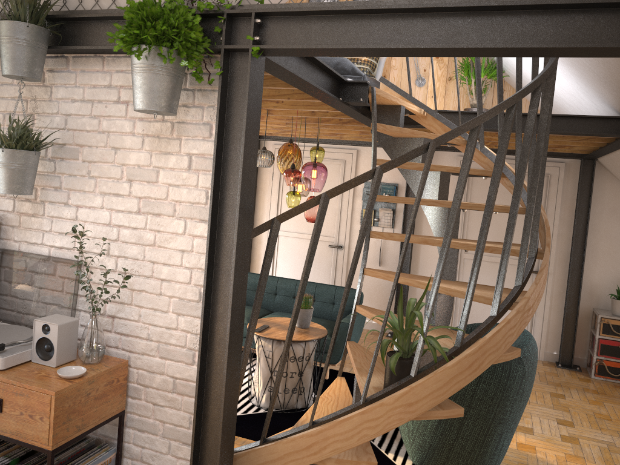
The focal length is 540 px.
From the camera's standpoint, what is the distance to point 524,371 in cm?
330

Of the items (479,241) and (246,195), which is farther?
(479,241)

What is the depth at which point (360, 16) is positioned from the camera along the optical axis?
2037mm

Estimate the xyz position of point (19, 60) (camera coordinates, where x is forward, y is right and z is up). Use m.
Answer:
(2.35, -1.27, 0.65)

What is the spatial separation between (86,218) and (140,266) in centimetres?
37

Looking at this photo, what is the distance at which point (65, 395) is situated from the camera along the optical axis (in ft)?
6.88

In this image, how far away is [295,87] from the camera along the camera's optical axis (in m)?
2.94

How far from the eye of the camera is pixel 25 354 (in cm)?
229

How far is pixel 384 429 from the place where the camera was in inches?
90.5

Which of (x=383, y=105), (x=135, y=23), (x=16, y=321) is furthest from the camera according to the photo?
(x=383, y=105)

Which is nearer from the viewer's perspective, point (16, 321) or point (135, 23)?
point (135, 23)

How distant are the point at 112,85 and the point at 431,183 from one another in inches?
82.7

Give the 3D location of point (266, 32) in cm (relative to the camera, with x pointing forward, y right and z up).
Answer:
(217, -17, 72)

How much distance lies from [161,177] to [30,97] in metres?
0.86

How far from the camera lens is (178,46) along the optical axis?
2.09 m

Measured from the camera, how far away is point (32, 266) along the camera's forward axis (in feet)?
8.68

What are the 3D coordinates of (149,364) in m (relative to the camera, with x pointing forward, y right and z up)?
(2.44, -0.73, -0.70)

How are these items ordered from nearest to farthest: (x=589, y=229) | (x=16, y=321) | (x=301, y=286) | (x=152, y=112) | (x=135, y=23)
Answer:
1. (x=135, y=23)
2. (x=152, y=112)
3. (x=301, y=286)
4. (x=16, y=321)
5. (x=589, y=229)

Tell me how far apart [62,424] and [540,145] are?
8.33 feet

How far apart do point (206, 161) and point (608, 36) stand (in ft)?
5.17

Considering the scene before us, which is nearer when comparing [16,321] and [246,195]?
[246,195]

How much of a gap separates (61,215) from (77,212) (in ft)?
0.32

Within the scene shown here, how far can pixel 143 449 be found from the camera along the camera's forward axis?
8.09 feet
